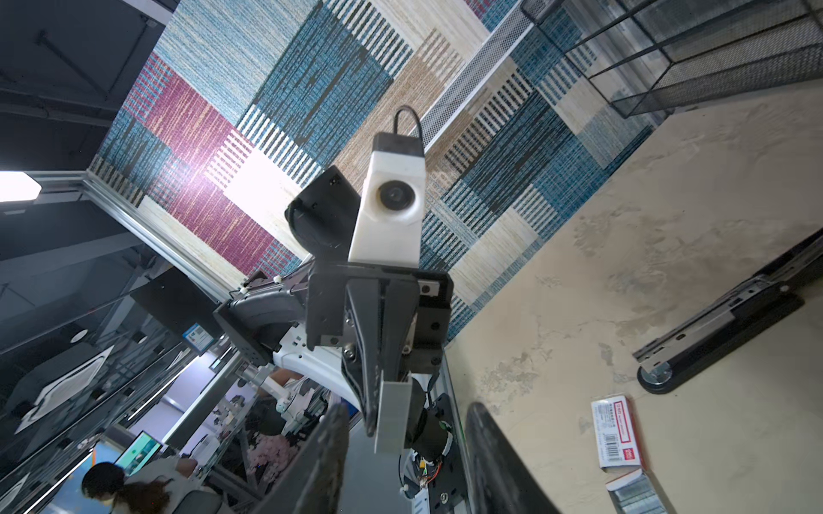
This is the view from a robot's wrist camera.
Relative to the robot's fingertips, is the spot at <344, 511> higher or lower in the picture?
lower
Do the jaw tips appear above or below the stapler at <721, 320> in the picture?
below
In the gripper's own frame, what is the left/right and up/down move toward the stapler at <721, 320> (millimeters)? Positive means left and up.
(-318, -99)
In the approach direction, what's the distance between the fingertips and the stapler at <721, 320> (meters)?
0.165
